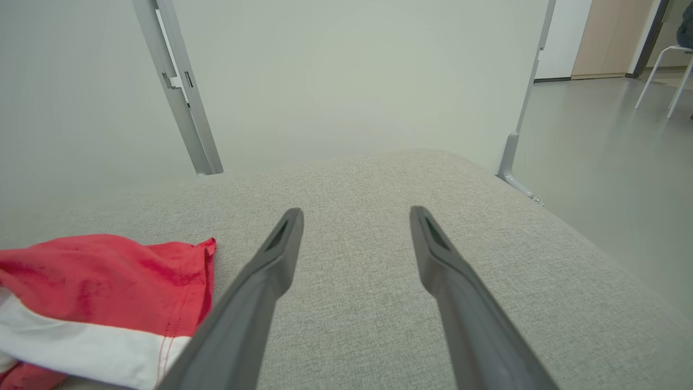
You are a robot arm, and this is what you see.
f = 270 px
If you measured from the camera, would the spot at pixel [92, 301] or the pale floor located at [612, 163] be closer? spot at pixel [92, 301]
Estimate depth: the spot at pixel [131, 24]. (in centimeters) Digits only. 55.3
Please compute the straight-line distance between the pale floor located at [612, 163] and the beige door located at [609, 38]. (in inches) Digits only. 92.8
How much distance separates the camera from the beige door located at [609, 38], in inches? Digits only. 110.2
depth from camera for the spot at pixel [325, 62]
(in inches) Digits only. 26.0
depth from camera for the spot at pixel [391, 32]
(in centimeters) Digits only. 66.0
